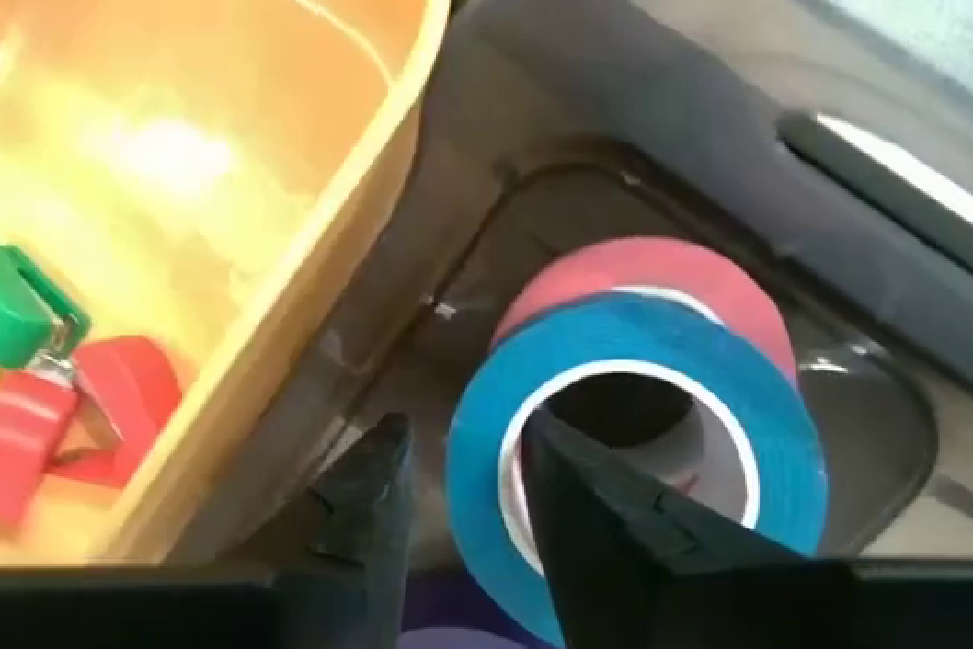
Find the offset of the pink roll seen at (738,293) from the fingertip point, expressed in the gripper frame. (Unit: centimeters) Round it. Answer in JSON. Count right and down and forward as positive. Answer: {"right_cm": 5, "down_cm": -2, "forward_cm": 1}
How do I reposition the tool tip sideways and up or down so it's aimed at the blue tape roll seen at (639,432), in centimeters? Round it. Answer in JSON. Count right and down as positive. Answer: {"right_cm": 4, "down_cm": 1}
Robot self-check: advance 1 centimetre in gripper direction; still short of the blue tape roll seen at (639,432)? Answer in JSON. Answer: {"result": true}
